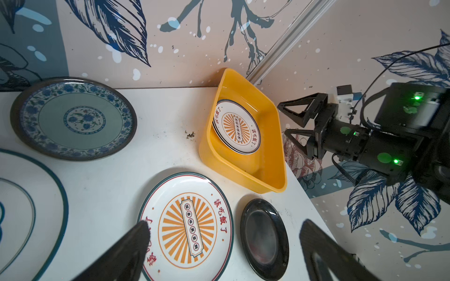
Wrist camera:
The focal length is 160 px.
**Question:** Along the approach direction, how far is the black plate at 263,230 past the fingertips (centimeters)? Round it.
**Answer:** 18 centimeters.

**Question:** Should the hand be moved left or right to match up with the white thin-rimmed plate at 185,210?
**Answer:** Left.

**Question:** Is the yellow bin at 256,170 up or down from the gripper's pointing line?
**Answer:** Down.

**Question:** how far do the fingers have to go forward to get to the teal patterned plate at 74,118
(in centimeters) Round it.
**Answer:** 19 centimeters.

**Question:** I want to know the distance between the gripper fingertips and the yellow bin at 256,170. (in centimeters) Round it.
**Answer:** 39 centimeters.

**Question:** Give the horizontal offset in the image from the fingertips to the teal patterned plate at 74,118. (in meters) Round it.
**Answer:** 0.24 meters to the left.

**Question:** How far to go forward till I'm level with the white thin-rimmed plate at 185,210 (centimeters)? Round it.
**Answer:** 15 centimeters.

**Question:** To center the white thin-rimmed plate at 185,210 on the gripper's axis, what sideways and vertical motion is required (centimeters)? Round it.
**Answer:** 7 centimeters to the left, 16 centimeters down.

